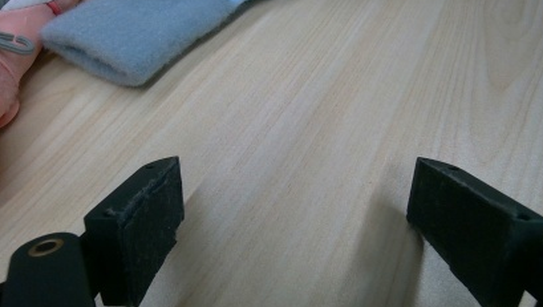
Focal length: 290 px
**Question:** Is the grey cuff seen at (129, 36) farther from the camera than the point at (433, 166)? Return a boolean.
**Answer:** True

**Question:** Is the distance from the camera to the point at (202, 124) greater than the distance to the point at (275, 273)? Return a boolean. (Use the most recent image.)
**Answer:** True

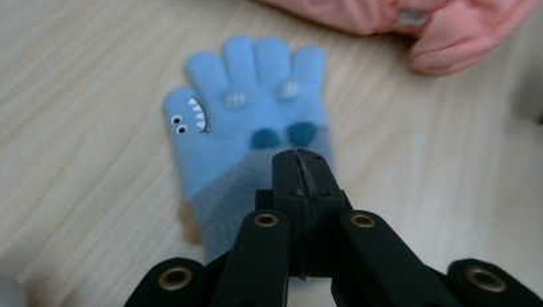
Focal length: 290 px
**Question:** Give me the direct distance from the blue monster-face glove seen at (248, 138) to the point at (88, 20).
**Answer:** Somewhere around 13.1 centimeters.

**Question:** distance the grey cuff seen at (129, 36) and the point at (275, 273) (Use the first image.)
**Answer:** About 11.2 centimeters apart.

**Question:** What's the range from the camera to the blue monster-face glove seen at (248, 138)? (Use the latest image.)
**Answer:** I'd say 13.5 centimeters.

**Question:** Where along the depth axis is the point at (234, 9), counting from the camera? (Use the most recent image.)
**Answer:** 18.7 centimeters or so.

